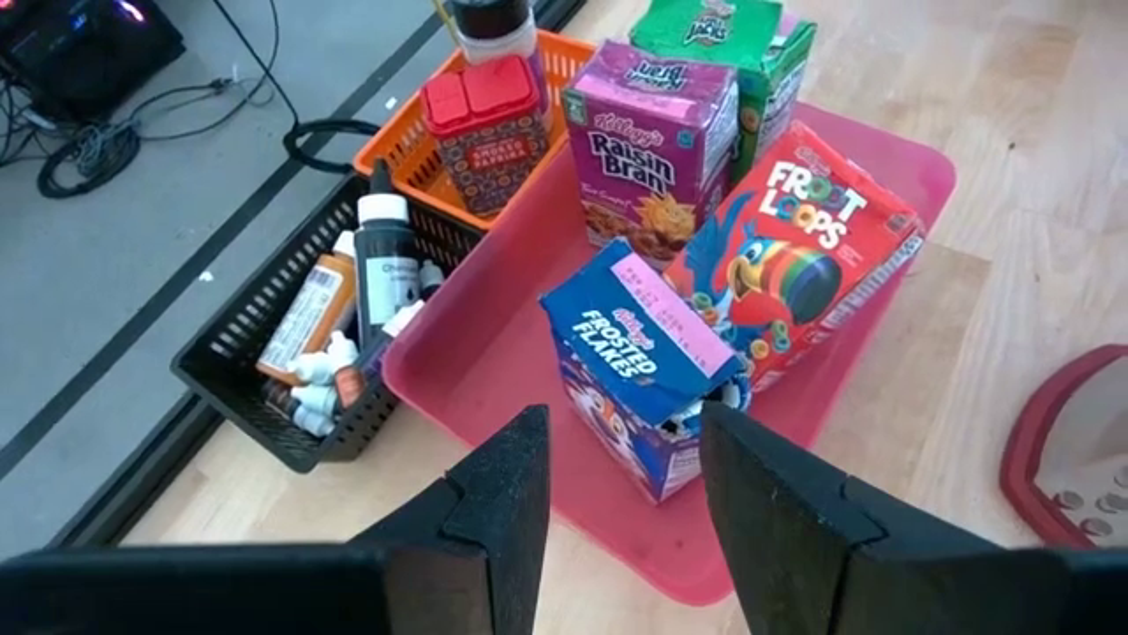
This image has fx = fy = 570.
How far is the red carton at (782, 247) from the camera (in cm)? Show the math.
True span ≈ 7.8 cm
Opposite edges: (730, 194), (850, 316)
Apparent span = √((850 − 730)² + (316 − 194)²) = 171 px
Depth = focal length × true span / apparent span = 570 × 7.8 / 171 = 26.0 cm
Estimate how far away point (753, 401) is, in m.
0.306
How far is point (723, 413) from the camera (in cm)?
9.8
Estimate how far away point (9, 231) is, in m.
1.666
